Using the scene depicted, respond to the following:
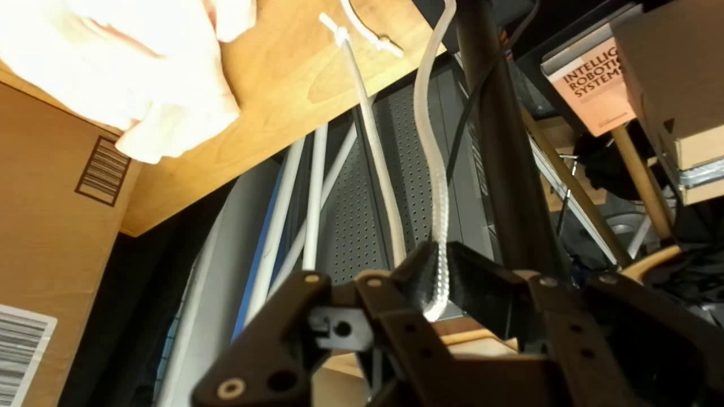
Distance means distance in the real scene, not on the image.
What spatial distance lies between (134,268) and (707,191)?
1.012 meters

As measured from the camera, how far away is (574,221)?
6.635 feet

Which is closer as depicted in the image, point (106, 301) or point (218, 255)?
point (106, 301)

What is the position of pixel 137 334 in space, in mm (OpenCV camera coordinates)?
(-413, 236, 758)

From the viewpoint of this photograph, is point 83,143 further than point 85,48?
Yes

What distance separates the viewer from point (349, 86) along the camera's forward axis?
0.418 m

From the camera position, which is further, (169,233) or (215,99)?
(169,233)

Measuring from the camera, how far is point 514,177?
22.1 cm

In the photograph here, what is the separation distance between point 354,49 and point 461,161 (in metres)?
0.765

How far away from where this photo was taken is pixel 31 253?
1.215 feet

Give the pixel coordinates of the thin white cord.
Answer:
(435, 152)

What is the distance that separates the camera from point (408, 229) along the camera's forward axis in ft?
3.516

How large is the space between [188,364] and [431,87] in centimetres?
105.5

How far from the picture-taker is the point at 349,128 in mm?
1318

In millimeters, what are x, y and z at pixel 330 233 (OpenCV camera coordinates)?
(-96, 80, 1203)

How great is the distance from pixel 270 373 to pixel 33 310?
0.380m

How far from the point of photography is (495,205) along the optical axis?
0.732 ft

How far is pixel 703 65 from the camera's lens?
0.622m
